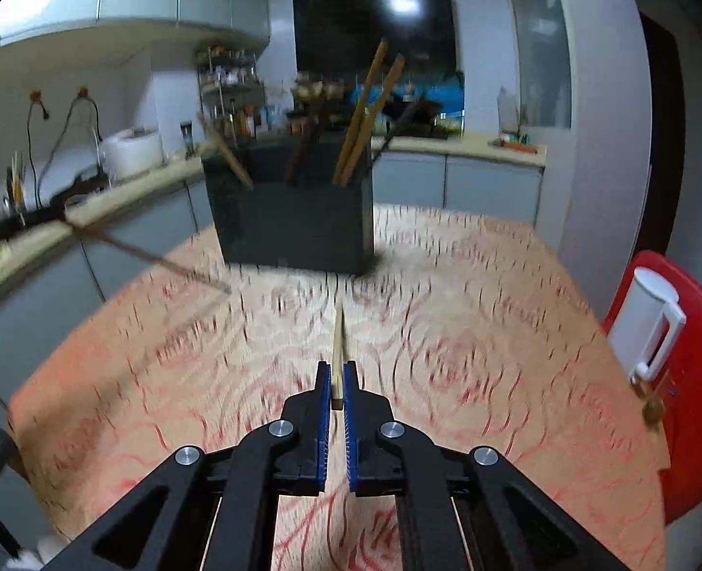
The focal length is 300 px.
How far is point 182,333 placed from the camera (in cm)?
27.7

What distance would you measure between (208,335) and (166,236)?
28.60 inches

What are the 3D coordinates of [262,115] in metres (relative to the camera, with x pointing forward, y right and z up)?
(1.467, -0.493, 0.983)

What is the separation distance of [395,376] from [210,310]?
21.5 centimetres

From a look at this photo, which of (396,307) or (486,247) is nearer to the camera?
(396,307)

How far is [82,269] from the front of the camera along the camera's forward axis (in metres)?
0.53

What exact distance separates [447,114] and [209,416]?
5.464 feet

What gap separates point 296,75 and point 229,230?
1590 millimetres

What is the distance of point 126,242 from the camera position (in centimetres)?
66.4

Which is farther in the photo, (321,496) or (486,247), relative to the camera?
(486,247)

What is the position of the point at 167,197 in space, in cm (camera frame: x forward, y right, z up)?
(78.4, -57.4, 28.6)

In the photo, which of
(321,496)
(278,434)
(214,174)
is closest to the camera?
(278,434)

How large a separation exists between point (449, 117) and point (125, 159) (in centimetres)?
154.5

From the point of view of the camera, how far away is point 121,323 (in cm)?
29.1

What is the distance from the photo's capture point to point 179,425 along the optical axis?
0.18 meters

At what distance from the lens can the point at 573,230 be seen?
0.72 metres

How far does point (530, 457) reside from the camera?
15.1 centimetres

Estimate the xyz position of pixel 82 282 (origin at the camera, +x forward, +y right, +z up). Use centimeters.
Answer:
(53.1, -68.2, 1.8)

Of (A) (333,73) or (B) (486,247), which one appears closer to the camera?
(B) (486,247)

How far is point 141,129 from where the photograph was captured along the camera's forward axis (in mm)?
869

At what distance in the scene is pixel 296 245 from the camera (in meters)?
0.36

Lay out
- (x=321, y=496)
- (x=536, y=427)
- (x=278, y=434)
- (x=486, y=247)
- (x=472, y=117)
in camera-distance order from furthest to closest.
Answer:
(x=472, y=117), (x=486, y=247), (x=536, y=427), (x=321, y=496), (x=278, y=434)

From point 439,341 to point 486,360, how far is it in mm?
47
